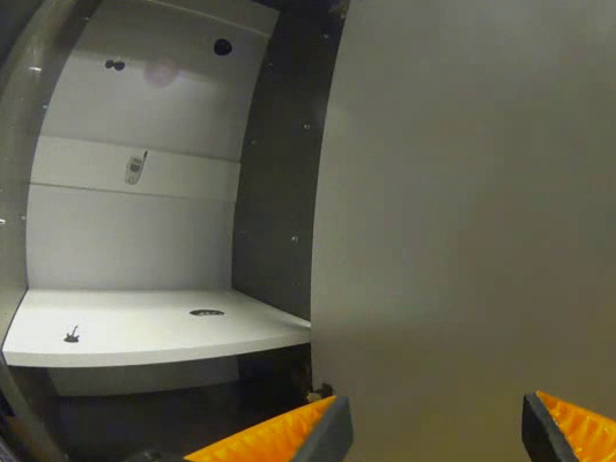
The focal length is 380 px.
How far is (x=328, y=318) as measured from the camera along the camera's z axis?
39.5cm

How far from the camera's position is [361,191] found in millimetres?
359

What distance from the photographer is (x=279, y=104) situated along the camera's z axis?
1.786 feet

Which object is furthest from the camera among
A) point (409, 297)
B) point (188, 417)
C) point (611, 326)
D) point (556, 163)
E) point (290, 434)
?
point (188, 417)

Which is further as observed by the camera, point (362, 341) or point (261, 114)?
point (261, 114)

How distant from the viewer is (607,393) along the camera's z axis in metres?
0.156

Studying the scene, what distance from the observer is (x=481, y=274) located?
0.804 feet

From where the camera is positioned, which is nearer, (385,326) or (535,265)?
(535,265)

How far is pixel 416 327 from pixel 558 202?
0.167 meters

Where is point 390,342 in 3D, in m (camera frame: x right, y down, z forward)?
(0.070, 0.117, 0.320)

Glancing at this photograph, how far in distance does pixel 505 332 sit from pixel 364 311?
0.488 feet

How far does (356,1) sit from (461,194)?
1.145 ft

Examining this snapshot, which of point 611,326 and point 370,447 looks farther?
point 370,447

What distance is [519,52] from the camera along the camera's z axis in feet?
0.719

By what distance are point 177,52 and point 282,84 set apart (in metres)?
0.220

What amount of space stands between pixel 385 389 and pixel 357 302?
0.103m

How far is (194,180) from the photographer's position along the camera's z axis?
602 mm

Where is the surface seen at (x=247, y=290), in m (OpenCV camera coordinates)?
(-0.102, 0.108, 0.596)

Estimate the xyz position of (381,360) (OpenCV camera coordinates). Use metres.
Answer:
(0.063, 0.141, 0.328)

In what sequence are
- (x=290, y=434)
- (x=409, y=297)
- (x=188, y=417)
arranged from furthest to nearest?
(x=188, y=417), (x=409, y=297), (x=290, y=434)

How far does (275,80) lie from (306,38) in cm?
9.5

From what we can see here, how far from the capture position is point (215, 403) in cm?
55.6

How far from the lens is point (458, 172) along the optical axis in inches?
10.45
